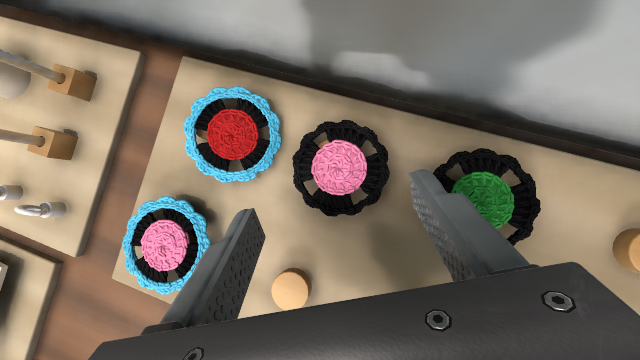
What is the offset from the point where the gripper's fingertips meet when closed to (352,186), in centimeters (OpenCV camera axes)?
(1.6, -1.0, 4.4)

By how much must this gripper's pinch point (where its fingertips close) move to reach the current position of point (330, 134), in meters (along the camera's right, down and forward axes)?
(0.001, -0.046, 0.051)

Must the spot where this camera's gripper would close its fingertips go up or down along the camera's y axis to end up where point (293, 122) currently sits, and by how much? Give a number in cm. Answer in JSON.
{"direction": "up", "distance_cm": 5.9}

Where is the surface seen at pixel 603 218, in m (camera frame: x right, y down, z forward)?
(0.184, 0.025, 0.186)

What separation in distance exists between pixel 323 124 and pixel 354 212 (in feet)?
0.215

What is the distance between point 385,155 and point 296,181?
0.211 feet

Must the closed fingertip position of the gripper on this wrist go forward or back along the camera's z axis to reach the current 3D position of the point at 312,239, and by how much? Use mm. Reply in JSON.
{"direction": "forward", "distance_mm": 64}

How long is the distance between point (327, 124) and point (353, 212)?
6.4 cm

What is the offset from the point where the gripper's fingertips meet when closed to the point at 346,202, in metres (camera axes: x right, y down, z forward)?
(0.012, 0.001, 0.046)

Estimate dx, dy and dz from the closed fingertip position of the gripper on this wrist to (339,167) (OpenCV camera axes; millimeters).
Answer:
(7, -23, 48)

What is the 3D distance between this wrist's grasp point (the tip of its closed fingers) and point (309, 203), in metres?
0.051

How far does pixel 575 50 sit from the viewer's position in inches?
5.00

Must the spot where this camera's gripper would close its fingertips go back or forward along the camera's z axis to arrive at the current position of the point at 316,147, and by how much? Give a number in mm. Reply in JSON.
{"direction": "forward", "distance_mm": 50}

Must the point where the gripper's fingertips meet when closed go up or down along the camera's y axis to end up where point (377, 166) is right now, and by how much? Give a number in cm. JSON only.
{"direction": "up", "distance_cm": 2.3}

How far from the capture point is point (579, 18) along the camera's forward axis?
110mm

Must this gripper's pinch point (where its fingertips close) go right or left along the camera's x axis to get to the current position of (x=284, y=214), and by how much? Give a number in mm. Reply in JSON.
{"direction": "left", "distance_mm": 34}

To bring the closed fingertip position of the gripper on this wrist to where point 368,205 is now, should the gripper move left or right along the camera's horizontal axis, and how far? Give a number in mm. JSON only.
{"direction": "right", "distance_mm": 29}

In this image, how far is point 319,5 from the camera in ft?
0.496

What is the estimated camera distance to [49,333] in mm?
258

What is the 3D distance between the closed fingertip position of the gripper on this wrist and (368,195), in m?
0.050
